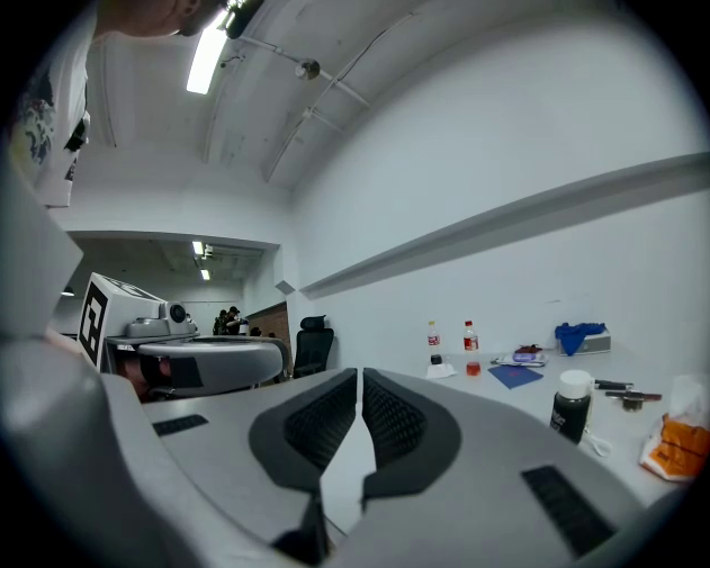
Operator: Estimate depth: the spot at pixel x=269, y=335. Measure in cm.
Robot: 357
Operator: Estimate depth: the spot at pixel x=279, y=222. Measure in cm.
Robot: 215
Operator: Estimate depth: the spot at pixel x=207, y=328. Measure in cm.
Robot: 443
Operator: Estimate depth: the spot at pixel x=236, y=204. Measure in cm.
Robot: 178
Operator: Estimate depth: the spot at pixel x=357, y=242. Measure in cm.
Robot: 130
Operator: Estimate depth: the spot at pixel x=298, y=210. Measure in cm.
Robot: 210
